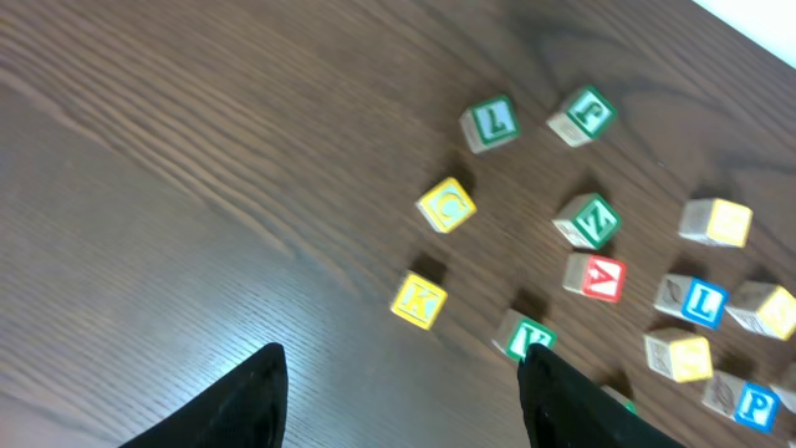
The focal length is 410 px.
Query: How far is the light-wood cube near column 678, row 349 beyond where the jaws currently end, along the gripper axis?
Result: 16 centimeters
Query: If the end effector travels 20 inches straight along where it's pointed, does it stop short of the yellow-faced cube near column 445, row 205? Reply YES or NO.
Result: NO
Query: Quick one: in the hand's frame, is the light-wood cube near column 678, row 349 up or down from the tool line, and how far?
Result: 14 centimeters down
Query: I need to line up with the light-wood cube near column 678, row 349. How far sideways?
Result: 21 centimeters right
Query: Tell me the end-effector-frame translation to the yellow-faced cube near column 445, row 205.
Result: 3 centimeters right, 4 centimeters down, 19 centimeters forward
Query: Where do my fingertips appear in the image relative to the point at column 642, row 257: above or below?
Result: below
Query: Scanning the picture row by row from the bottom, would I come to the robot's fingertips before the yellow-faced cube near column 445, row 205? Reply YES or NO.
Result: YES
